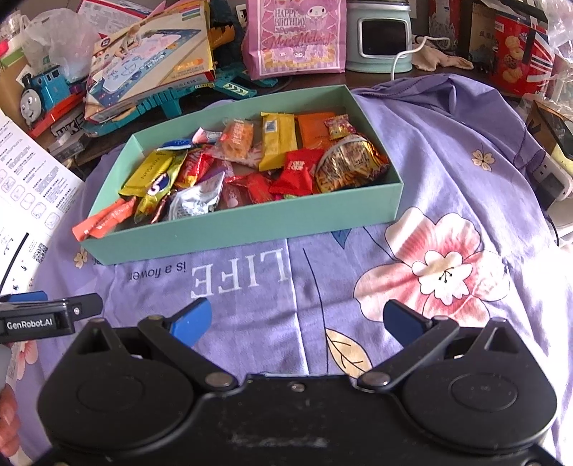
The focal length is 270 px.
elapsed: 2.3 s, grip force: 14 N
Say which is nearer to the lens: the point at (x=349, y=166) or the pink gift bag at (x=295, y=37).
The point at (x=349, y=166).
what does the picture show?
A black two-finger gripper faces a green bin full of colorful wrapped snacks on a cloth-covered table, with assorted items behind it.
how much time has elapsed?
2.3 s have elapsed.
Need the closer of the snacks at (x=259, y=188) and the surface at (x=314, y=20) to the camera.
The snacks at (x=259, y=188).
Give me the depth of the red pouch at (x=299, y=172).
11.4 in.
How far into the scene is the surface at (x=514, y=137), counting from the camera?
12.5 in.
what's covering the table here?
A purple cloth with a floral print covers it.
